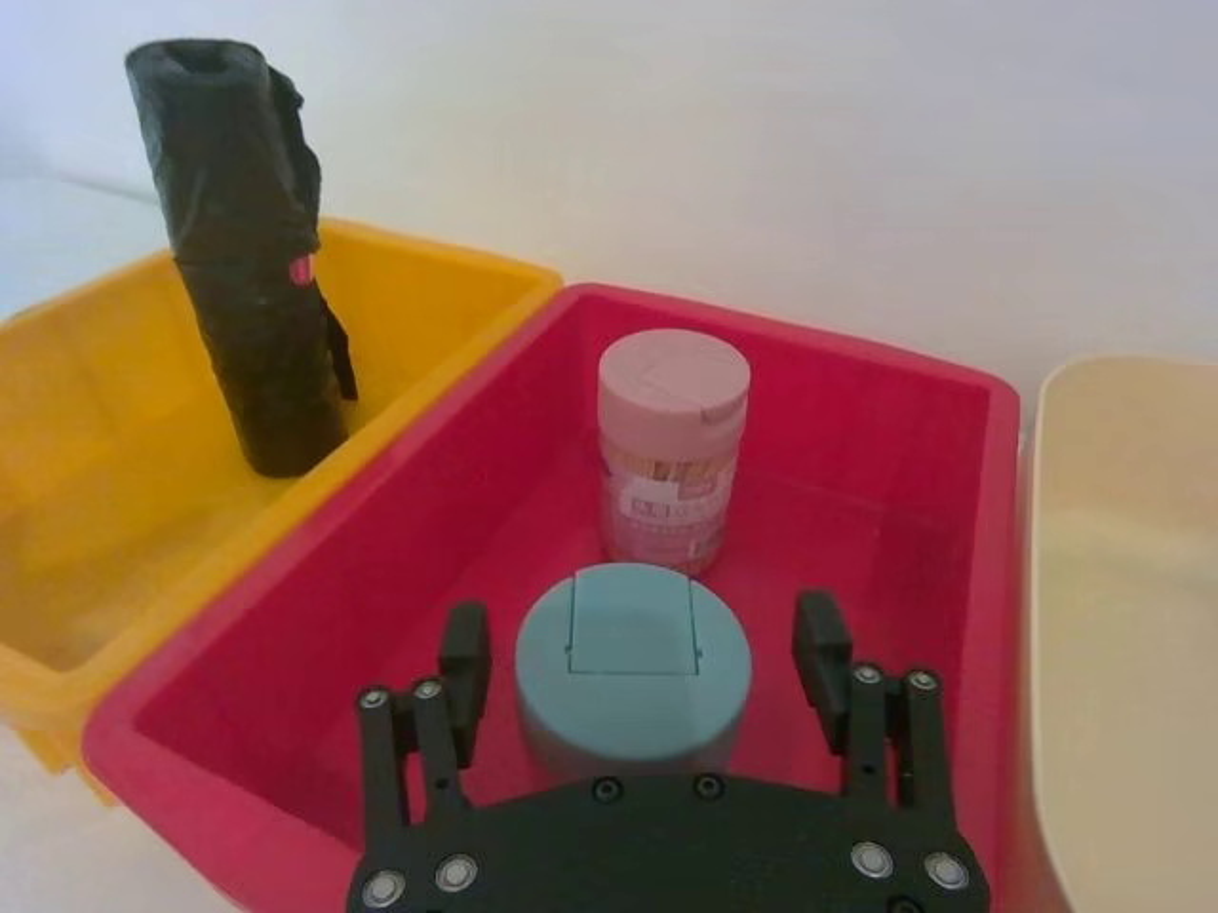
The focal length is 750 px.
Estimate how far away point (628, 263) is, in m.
0.425
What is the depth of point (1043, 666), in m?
0.260
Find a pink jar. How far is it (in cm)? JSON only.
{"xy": [670, 447], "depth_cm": 23.7}
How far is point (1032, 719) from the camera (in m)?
0.151
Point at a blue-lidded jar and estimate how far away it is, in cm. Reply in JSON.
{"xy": [632, 666], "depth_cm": 15.3}
